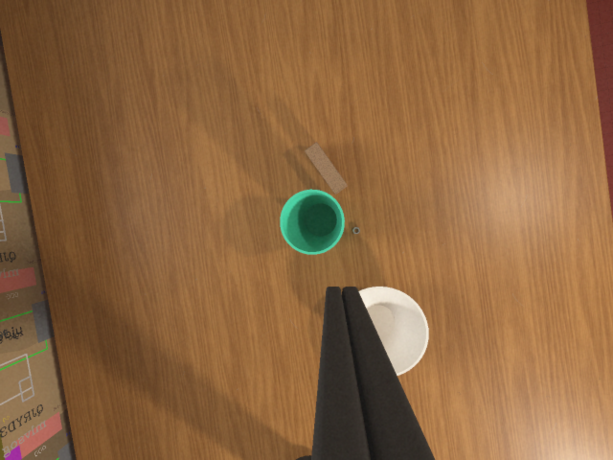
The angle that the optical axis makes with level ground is 81°.
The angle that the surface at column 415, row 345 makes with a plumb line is 34°.
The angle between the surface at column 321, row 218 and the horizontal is 0°.
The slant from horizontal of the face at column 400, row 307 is 53°.
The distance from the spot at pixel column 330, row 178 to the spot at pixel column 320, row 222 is 8 cm.
